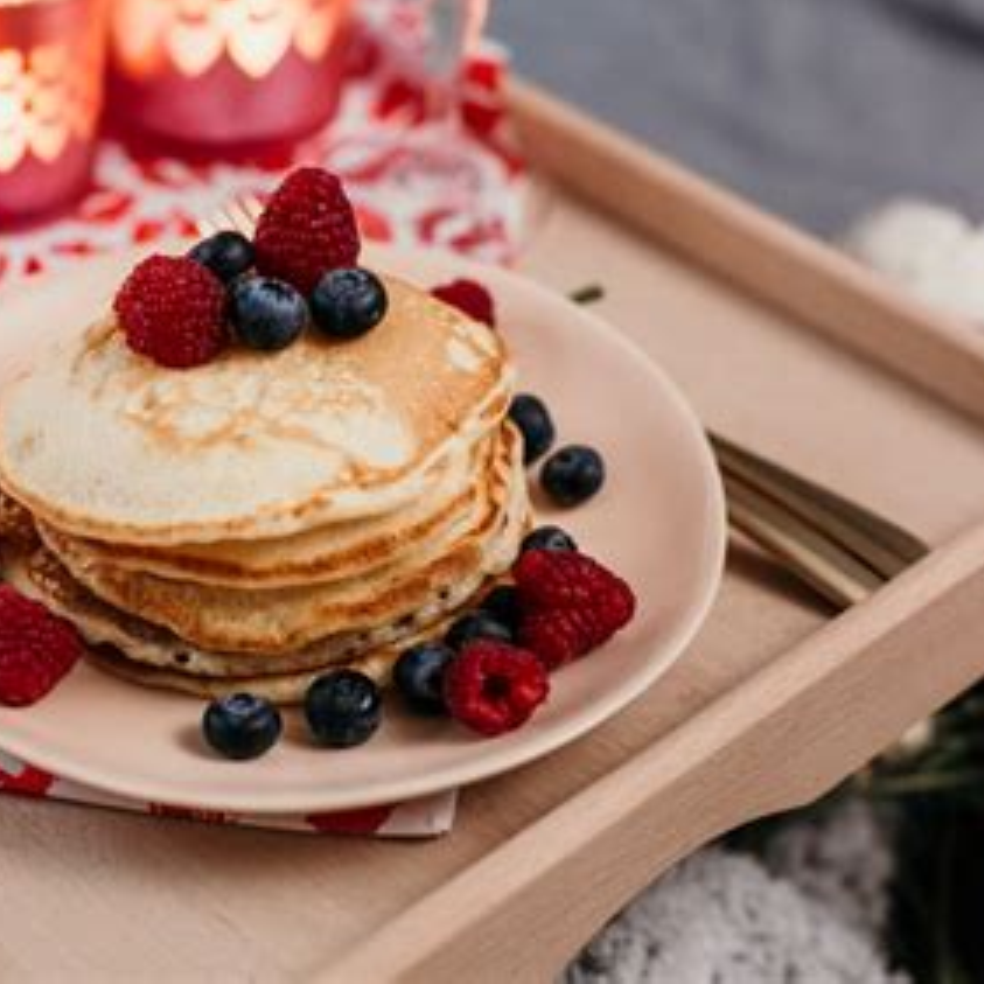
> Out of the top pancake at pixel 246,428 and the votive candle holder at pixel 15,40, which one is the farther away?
The votive candle holder
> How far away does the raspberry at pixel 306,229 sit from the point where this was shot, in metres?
0.79 m
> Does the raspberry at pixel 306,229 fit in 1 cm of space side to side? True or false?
False
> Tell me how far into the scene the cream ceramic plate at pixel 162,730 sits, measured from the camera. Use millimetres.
764 mm
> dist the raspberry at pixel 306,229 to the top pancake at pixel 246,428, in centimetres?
5 cm
